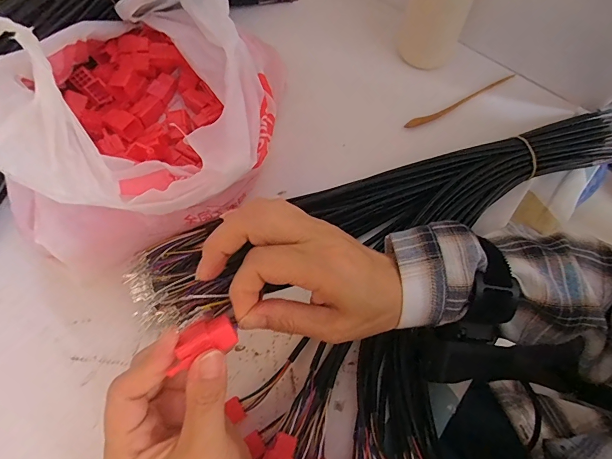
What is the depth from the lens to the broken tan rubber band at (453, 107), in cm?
41.4
